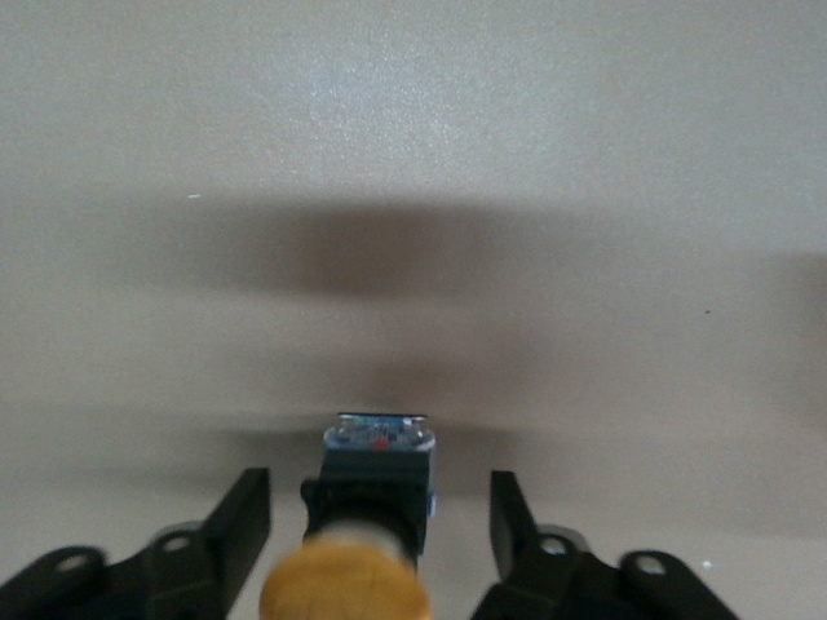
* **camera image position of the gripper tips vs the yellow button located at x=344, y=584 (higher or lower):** higher
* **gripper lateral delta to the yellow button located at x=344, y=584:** left by 4 mm
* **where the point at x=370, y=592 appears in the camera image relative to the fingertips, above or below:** below
